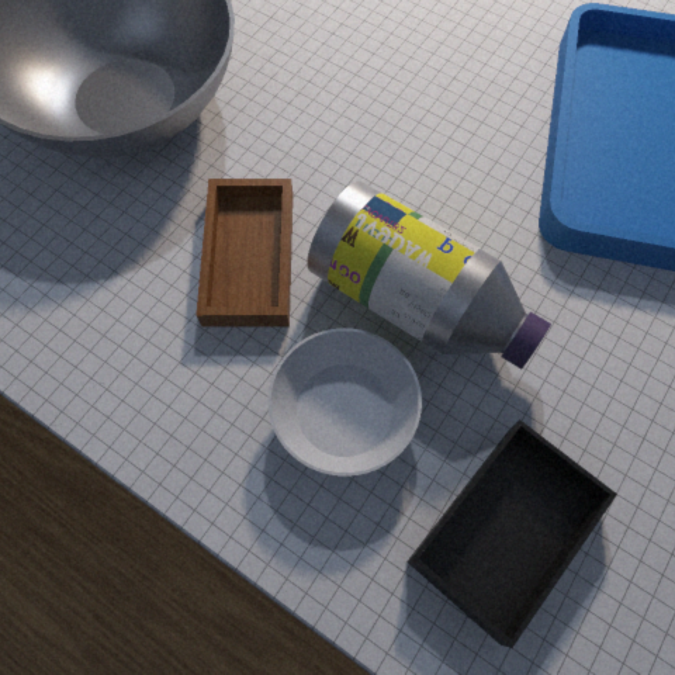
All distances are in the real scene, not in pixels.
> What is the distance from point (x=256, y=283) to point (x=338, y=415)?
about 10cm
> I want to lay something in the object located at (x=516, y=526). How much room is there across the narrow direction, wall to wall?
about 6cm
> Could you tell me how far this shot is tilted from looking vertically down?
about 23°
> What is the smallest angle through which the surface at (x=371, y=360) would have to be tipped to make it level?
about 56°
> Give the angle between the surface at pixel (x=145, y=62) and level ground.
about 4°
